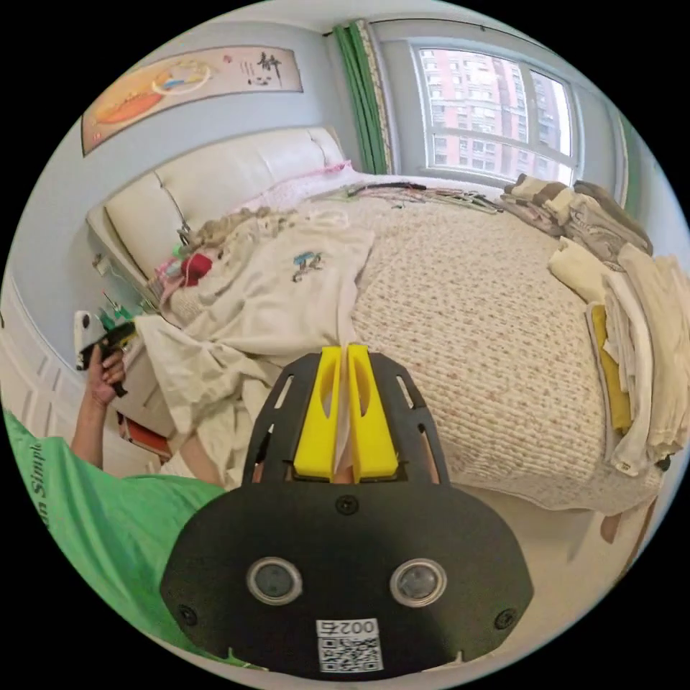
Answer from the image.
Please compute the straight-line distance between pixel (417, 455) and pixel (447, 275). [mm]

Somewhere around 460 millimeters.

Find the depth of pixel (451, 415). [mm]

It's about 253 millimeters away.

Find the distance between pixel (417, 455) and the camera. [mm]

61 millimeters from the camera.

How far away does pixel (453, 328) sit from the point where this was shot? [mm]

I'd estimate 322 millimeters.

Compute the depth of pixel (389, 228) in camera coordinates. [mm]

Depth: 613 millimeters.

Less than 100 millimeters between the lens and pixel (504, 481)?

No

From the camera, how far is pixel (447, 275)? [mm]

The camera is 415 millimeters from pixel (447, 275).

